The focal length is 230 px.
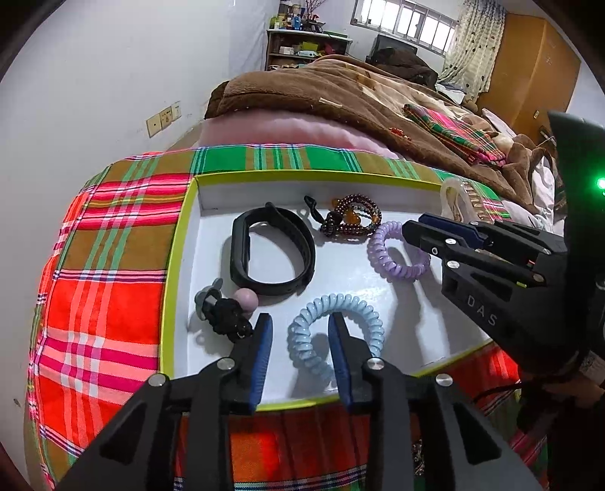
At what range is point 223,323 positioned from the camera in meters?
0.111

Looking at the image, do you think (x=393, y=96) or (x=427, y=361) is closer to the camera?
(x=427, y=361)

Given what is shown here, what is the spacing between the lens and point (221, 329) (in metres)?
0.111

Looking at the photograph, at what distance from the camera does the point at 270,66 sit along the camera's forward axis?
62.89 inches

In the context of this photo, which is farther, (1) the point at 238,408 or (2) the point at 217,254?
(2) the point at 217,254

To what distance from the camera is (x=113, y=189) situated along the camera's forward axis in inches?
6.94

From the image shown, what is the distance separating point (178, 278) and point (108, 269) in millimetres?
78

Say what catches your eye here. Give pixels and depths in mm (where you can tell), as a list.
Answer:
- pale blue coil hair tie (304, 330)
- bright plaid cloth (110, 242): 145 mm
- black fitness band (272, 253)
- shallow white tray (182, 264): 125 mm
- pink bead (246, 300): 125 mm

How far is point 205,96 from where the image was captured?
3.411 feet

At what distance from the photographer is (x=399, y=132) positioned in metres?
0.403

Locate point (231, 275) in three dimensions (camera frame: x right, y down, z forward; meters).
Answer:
(-0.040, 0.010, 0.134)

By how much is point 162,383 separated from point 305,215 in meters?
0.154

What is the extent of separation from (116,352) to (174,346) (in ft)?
0.177

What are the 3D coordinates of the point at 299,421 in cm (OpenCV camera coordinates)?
(0.1, 8.8, 10.4)

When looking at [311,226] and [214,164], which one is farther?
[214,164]

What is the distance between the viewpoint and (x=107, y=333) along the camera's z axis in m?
0.108

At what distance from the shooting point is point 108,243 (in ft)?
0.474

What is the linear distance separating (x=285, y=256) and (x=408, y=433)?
0.132m
